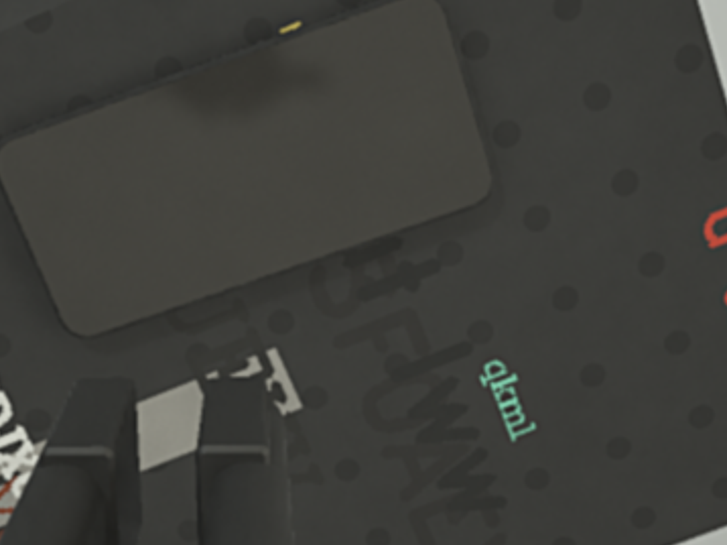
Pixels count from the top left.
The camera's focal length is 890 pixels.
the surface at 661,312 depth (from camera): 0.301 meters
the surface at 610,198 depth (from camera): 0.287 meters
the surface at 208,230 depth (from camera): 0.265 meters
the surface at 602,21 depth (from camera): 0.269 meters
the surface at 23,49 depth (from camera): 0.248 meters
